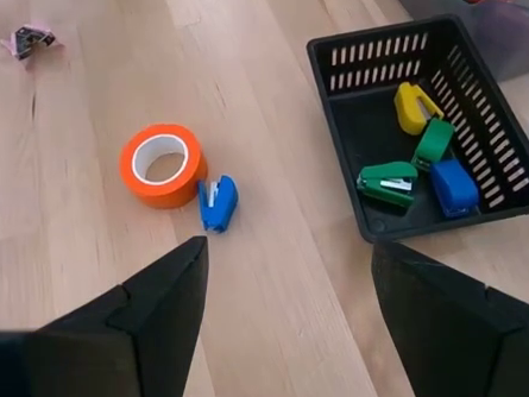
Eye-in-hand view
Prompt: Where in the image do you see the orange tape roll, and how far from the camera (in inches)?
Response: [162, 164], 12 in

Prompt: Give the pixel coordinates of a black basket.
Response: [497, 132]

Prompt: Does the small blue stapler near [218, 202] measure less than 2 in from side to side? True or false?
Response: true

